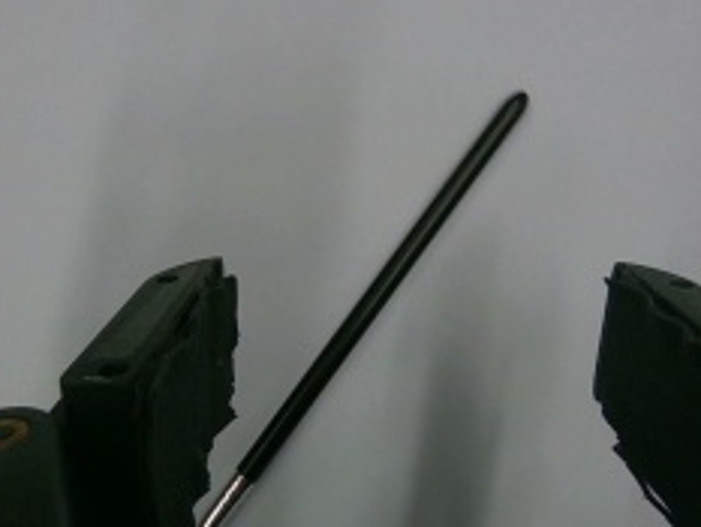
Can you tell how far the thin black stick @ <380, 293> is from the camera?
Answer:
159 mm
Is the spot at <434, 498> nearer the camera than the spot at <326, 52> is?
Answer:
Yes
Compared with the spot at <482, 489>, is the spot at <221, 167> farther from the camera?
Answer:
Yes
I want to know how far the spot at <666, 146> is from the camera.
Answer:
158 mm
